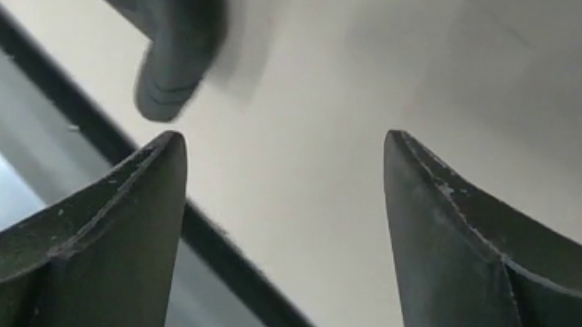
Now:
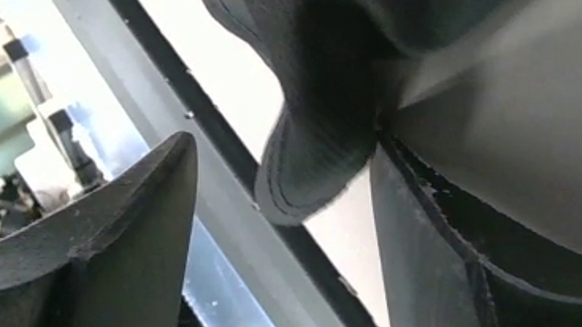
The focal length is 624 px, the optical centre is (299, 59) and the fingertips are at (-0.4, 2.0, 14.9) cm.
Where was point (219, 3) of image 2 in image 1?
out of view
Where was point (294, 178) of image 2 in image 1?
[160, 74]
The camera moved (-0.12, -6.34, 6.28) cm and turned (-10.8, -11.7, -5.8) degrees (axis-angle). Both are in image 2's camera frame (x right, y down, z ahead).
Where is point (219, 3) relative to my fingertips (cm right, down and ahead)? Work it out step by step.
Match in image 1: out of view, so can't triangulate
Depth by eye: about 16.2 cm
Right of the camera = (x - centre x) * depth / focal length = (219 - 299) * 16.2 / 624 = -2.1 cm
Down from the camera = (y - centre y) * depth / focal length = (3 - 59) * 16.2 / 624 = -1.5 cm
From the fingertips = (right, down, depth) - fingertips = (-2.1, -1.5, 16.2) - (-0.4, 2.0, 14.9) = (-1.7, -3.5, 1.3) cm
Between the fingers? no
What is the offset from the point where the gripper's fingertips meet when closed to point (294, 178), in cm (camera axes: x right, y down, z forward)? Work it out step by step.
Match in image 1: (160, 74)
Lens distortion: small
With the camera's turn undone = (160, 74) rotated by (10.8, 11.7, 5.8) degrees = (294, -51)
Disparity in y = -51 - 178 = -229 px
Pixels from centre = -51 - 59 = -110 px
Depth = (focal length * move down - pixels from centre * move ahead) / disparity = (624 * (-6.34) - (-110) * 6.28) / (-229) = (-3956.16 - (-690.8)) / (-229) = -3265.36 / (-229) = 14.3 cm
Right of the camera = (x - centre x) * depth / focal length = (294 - 299) * 14.3 / 624 = -0.1 cm
Down from the camera = (y - centre y) * depth / focal length = (178 - 59) * 14.3 / 624 = 2.7 cm
From the fingertips = (right, down, depth) - fingertips = (-0.1, 2.7, 14.3) - (-0.4, 2.0, 14.9) = (0.3, 0.7, -0.6) cm
Between the fingers? yes
